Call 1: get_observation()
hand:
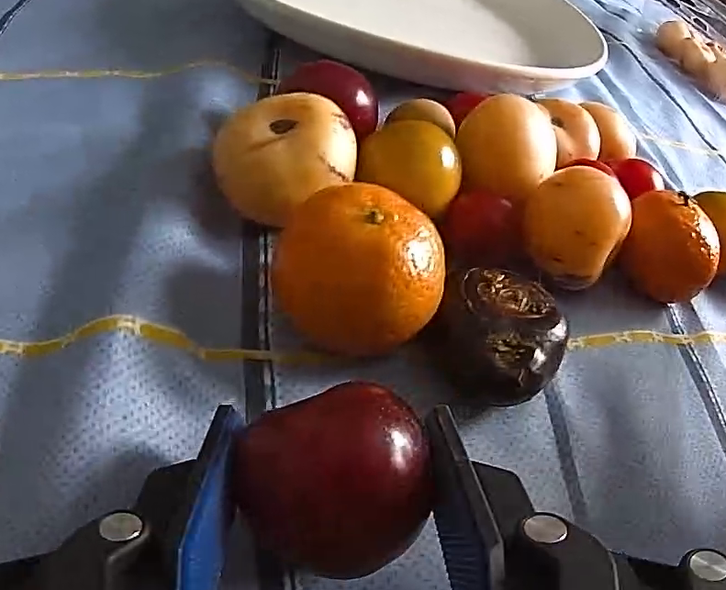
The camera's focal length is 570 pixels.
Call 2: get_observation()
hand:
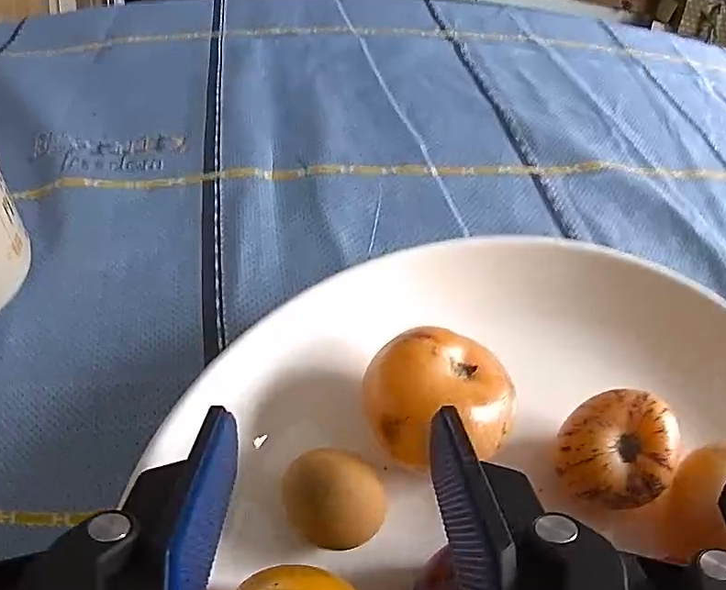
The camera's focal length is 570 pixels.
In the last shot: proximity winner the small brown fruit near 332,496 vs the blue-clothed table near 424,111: the small brown fruit
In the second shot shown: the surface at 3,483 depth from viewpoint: 0.155 m
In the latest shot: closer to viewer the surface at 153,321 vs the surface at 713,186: the surface at 153,321
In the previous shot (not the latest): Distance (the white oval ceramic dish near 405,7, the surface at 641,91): 0.192 m
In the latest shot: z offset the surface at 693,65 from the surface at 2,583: 0.352 m
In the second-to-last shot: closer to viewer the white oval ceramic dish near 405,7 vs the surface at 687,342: the surface at 687,342
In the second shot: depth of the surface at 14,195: 0.234 m
